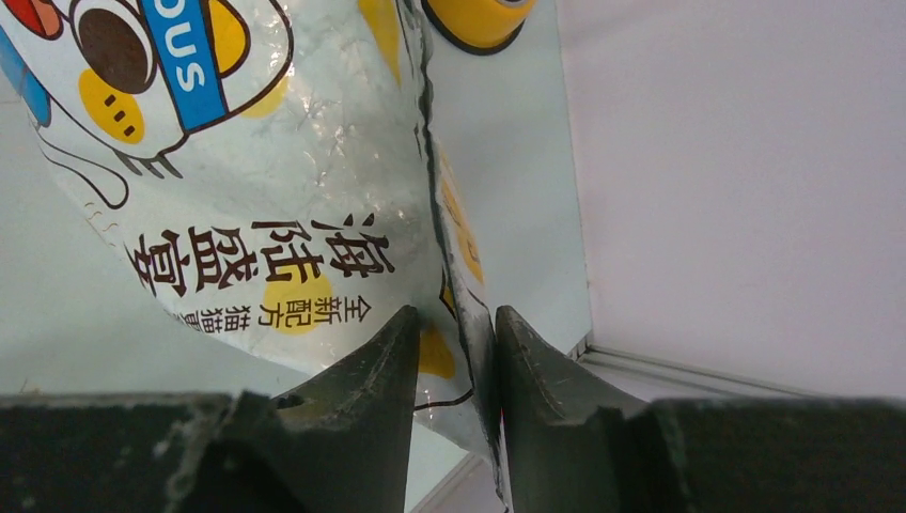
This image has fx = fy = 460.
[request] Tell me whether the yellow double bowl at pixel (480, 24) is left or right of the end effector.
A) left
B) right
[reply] B)
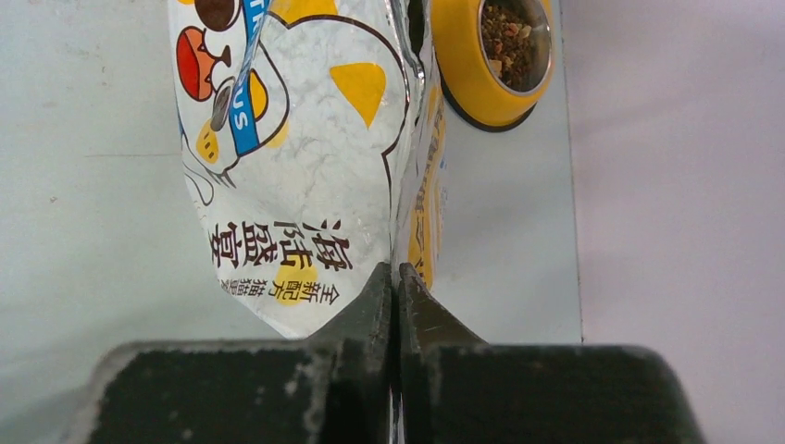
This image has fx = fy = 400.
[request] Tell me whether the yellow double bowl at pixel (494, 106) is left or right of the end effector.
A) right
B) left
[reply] A)
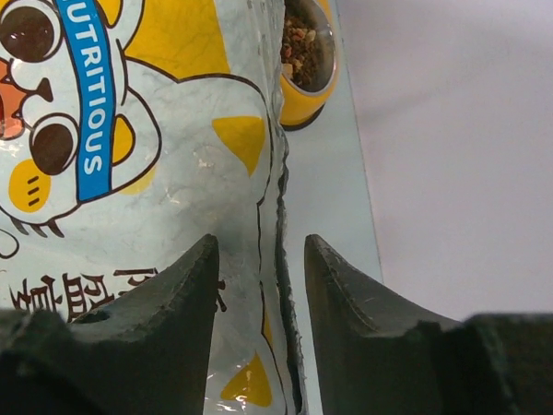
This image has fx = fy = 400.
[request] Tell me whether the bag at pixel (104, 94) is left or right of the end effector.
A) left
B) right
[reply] A)
